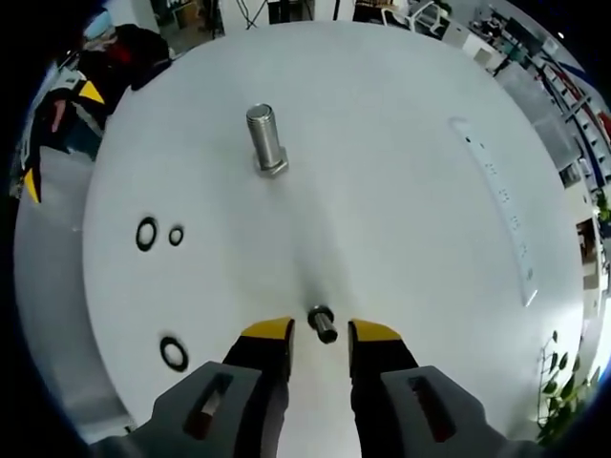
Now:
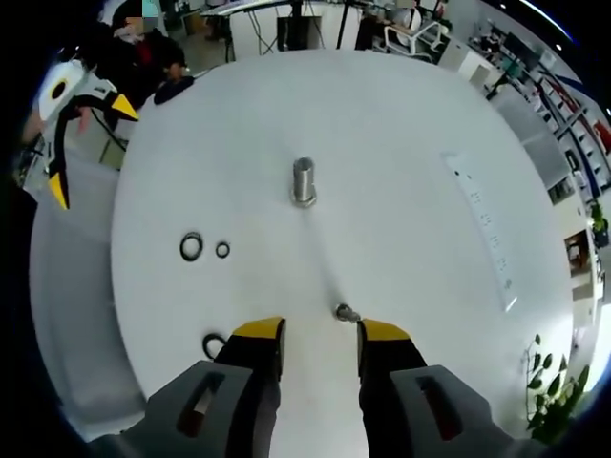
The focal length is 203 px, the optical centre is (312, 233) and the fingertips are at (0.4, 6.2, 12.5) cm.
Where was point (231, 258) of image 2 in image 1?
[185, 244]
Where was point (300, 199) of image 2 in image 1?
[266, 166]
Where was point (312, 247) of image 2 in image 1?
[282, 226]
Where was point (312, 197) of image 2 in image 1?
[282, 162]
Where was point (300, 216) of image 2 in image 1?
[267, 187]
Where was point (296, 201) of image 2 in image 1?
[261, 169]
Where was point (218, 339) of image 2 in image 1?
[173, 343]
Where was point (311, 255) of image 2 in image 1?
[281, 236]
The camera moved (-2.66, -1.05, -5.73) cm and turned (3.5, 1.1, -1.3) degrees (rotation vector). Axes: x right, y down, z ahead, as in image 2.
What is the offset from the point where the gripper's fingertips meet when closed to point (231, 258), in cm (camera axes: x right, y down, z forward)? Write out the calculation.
In image 1: (185, 244)
Lens distortion: too large to triangulate
Depth by eye ≈ 20.7 cm
Right of the camera ≈ -8.8 cm
Down from the camera ≈ 2.7 cm
From the fingertips = (right, down, depth) − fingertips = (-8.8, 2.7, 20.7) − (0.4, 6.2, 12.5) = (-9.2, -3.5, 8.2) cm
Is that point where the fingertips would close? no
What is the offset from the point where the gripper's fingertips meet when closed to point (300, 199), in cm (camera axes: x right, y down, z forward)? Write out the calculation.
In image 1: (266, 166)
Lens distortion: small
Corrected for the turn = (266, 166) rotated by (-3.5, -1.1, 1.3) degrees = (264, 178)
Disparity in x = 264 − 300 = -36 px
Pixels from centre = 264 − 312 = -48 px
Depth = (focal length × move right − pixels from centre × move ahead) / disparity = (203 × (-2.66) − (-48) × (-5.73)) / (-36) = (-539.98 − 275.04) / (-36) = -815.02 / (-36) = 22.6 cm
Right of the camera = (x − centre x) × depth / focal length = (300 − 312) × 22.6 / 203 = -1.3 cm
Down from the camera = (y − centre y) × depth / focal length = (199 − 233) × 22.6 / 203 = -3.8 cm
From the fingertips = (right, down, depth) − fingertips = (-1.3, -3.8, 22.6) − (0.4, 6.2, 12.5) = (-1.7, -10.0, 10.1) cm
Is that point where the fingertips would close? no
